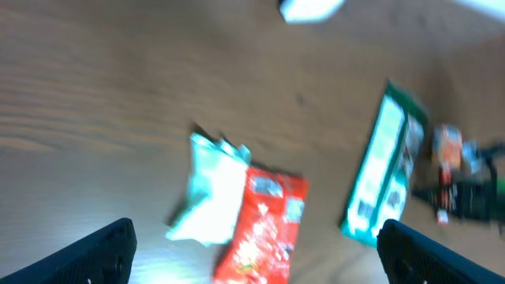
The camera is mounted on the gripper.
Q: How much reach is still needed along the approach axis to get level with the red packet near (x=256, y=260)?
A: 16.6 centimetres
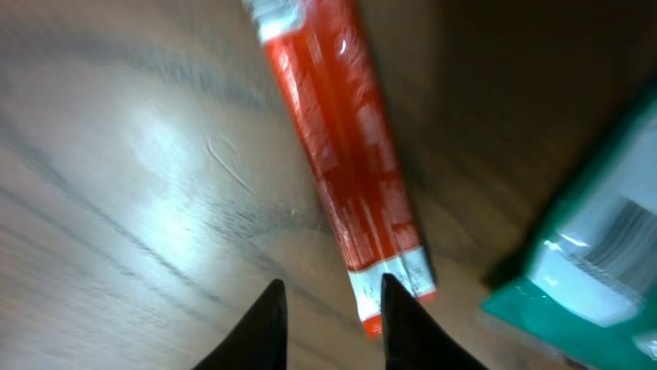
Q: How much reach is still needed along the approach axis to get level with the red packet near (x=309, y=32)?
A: 4.0 centimetres
